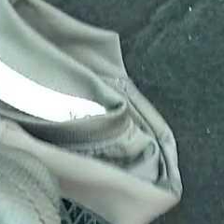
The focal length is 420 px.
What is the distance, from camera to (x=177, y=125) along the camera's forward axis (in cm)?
19.1

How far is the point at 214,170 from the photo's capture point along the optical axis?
0.197 meters

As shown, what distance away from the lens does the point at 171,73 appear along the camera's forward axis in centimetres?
18.2

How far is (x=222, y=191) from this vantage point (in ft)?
0.656

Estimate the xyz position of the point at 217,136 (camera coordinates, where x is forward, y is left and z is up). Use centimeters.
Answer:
(19.3, -4.7, -1.1)

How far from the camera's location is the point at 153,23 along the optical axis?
0.176m

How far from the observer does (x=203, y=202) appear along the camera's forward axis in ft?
0.659

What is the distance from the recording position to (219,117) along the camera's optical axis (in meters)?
0.191

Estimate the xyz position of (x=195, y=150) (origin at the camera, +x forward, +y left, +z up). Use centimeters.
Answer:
(19.4, -3.8, -1.8)

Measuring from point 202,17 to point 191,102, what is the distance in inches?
1.38

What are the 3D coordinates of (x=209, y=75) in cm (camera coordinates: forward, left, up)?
(18.4, -4.1, 1.5)

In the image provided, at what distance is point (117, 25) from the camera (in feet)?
0.576

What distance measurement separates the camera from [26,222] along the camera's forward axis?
4.55 inches
